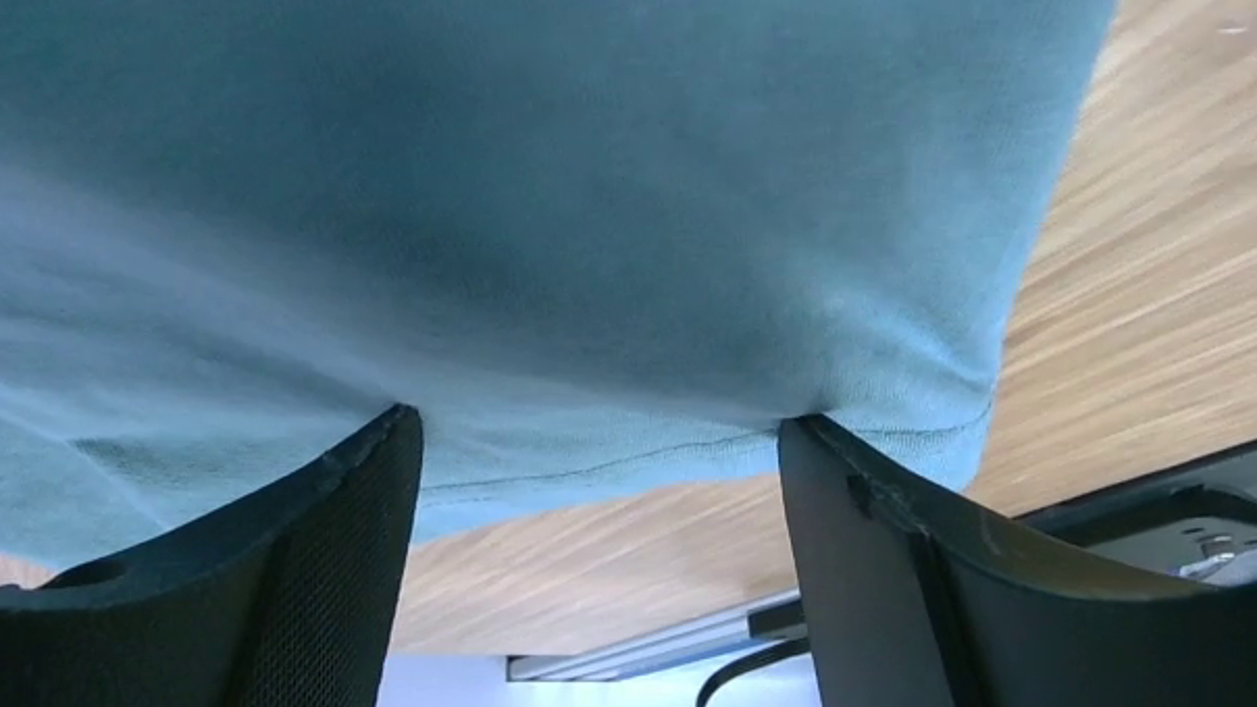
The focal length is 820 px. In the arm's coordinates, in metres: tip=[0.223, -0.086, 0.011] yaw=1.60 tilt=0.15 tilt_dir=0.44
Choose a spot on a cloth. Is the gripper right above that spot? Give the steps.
Cloth: at (617, 142)
Going straight down, the gripper lands at: (607, 414)
Gap right in the image ≈ 0.002 m
Gap up in the image ≈ 0.069 m
Image right, in the arm's axes = (cos(yaw), sin(yaw)) = (cos(1.60), sin(1.60)) = (-0.029, 1.000)
Image up, in the arm's axes = (-sin(yaw), cos(yaw)) = (-1.000, -0.029)
Move = gap right * image right + gap up * image up = 0.002 * (-0.029, 1.000) + 0.069 * (-1.000, -0.029) = (-0.069, 0.000) m
New position = tip + move = (0.223, -0.086) + (-0.069, 0.000) = (0.154, -0.086) m
Distance to move = sqrt((-0.069)^2 + 0.000^2) = 0.069 m
Lined up (within 0.02 m)? 0.069 >= 0.02, so no
